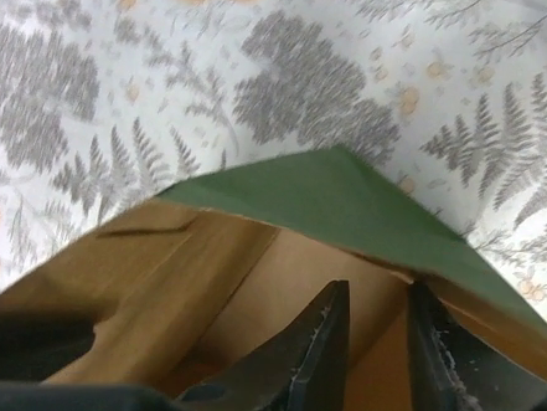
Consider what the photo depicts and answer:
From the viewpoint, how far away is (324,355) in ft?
0.311

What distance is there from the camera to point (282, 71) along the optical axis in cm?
38.2

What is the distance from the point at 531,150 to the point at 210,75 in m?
0.230

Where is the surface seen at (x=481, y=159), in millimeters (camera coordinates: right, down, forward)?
(138, -31, 341)

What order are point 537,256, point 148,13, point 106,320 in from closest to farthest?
point 106,320
point 537,256
point 148,13

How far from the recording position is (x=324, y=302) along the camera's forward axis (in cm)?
12.2

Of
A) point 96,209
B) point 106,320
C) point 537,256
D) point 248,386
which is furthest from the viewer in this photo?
point 96,209

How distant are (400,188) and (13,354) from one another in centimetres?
27.6

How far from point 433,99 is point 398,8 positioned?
0.065 m

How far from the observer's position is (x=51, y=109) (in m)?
0.447

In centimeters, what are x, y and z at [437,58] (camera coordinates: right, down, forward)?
(10.9, -9.8, 34.6)

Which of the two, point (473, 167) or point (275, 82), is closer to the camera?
point (473, 167)

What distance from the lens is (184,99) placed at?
16.11 inches

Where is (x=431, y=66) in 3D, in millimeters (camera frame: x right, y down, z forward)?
(105, -93, 347)

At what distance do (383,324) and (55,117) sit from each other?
29.3 cm

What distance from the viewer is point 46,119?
17.67 inches

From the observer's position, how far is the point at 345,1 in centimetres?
36.3

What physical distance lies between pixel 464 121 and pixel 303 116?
0.111m

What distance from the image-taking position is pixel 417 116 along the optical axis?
1.158ft

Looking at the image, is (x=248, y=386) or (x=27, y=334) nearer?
(x=248, y=386)

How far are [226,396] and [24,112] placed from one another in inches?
17.02

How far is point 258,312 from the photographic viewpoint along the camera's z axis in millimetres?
389
